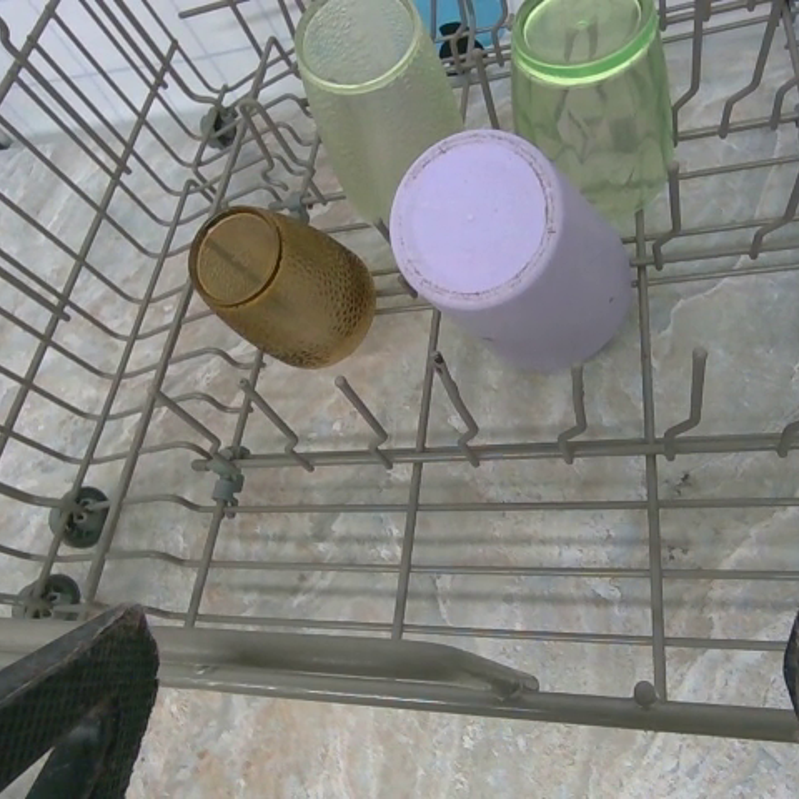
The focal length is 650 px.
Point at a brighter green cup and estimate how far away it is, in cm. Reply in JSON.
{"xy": [591, 104], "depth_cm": 27.8}
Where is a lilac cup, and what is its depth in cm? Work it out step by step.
Position in the image: (495, 240)
Edge pixels: (447, 315), (574, 188)
Span in pixels = sqrt((574 - 447)^2 + (315 - 188)^2) = 180 px
Physical span ≈ 5.8 cm
Depth = focal length * physical span / span in pixels = 650 * 5.8 / 180 = 20.9 cm
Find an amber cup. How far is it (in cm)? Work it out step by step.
Position in the image: (273, 275)
Edge pixels: (200, 230), (361, 337)
Span in pixels = sqrt((361 - 200)^2 + (337 - 230)^2) = 193 px
Physical span ≈ 9.4 cm
Depth = focal length * physical span / span in pixels = 650 * 9.4 / 193 = 31.7 cm
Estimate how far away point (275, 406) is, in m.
0.40
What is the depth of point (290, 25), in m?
0.51
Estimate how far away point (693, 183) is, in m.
0.39
